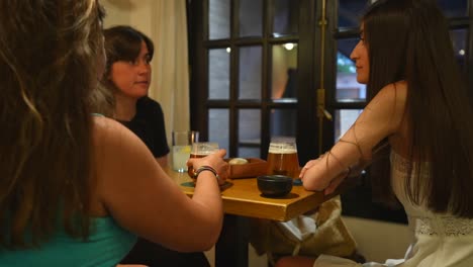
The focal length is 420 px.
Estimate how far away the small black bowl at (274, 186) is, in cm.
112.2
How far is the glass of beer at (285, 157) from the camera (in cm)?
138.6
